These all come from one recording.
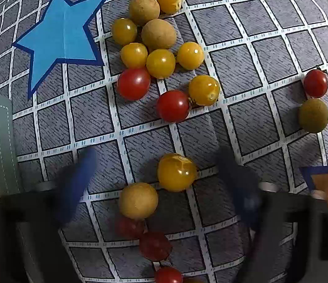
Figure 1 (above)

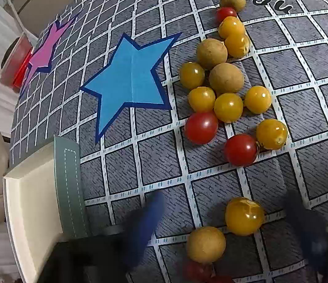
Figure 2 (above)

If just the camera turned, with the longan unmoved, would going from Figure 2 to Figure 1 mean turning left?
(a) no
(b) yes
(a) no

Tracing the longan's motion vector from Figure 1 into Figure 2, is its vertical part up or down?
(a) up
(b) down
(b) down

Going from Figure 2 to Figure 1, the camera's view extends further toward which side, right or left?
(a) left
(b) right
(b) right

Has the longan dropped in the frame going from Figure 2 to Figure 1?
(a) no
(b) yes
(a) no

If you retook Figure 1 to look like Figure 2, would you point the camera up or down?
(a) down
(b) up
(b) up

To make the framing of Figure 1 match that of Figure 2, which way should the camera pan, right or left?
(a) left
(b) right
(a) left

